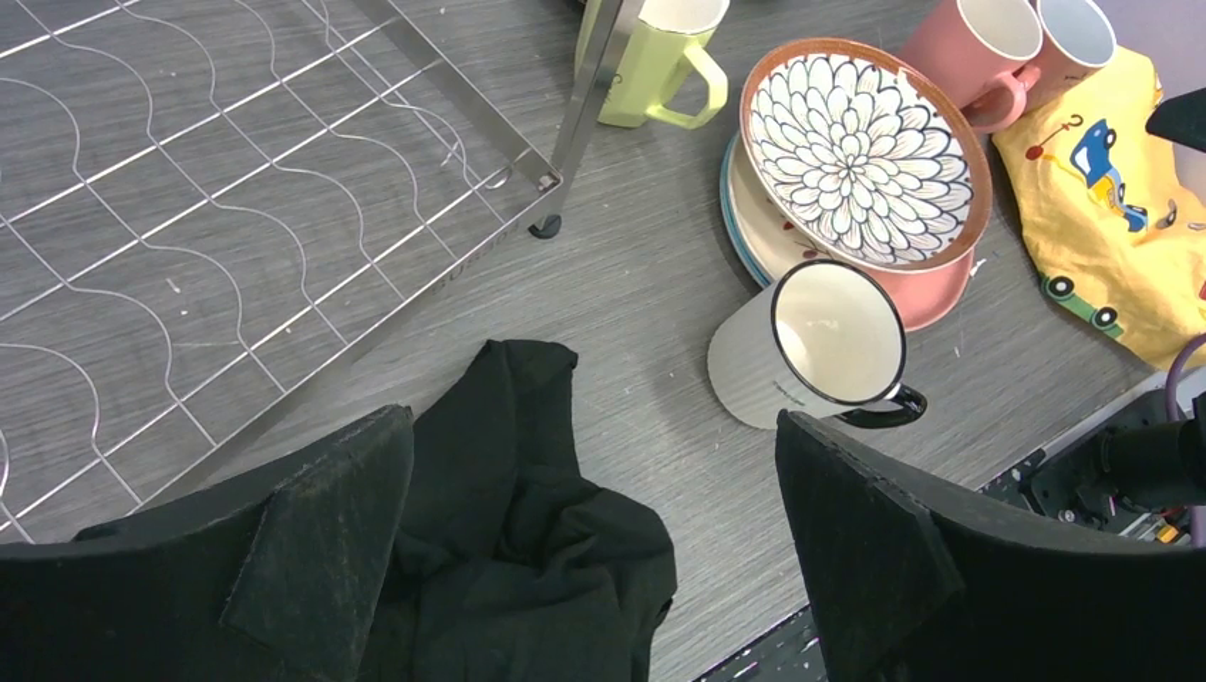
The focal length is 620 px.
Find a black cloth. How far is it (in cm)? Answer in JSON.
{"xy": [529, 590], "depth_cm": 26.4}
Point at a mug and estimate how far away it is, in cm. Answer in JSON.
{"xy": [768, 370], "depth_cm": 34.8}
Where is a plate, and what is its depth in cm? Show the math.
Position in the image: (865, 149)
Endpoints: (753, 72), (976, 239)
Span in pixels = √((976 − 753)² + (239 − 72)²) = 279 px
True span ≈ 20.2 cm
Distance from the camera = focal length × true span ÷ span in pixels = 620 × 20.2 ÷ 279 = 44.9 cm
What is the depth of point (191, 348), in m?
0.341
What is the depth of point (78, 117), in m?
0.359
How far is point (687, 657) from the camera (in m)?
0.365
